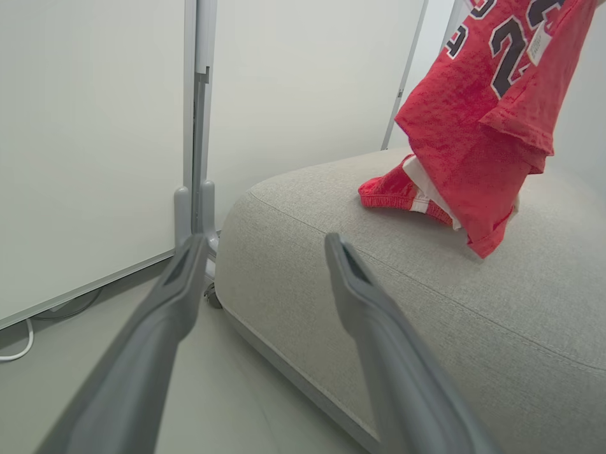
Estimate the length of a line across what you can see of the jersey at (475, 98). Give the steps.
Actual size ≈ 13.0 cm
Endpoints: (427, 74), (552, 137)
Apparent size = √((552 - 427)² + (137 - 74)²) = 140 px
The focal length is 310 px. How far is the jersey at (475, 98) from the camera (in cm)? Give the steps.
Distance from the camera = focal length · actual size / apparent size = 310 · 13.0 / 140 = 28.8 cm
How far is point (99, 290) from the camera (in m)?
0.725
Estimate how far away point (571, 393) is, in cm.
26.0
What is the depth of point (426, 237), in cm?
38.8
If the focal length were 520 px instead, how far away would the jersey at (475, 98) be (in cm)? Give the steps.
Distance from the camera = focal length · actual size / apparent size = 520 · 13.0 / 140 = 48.3 cm
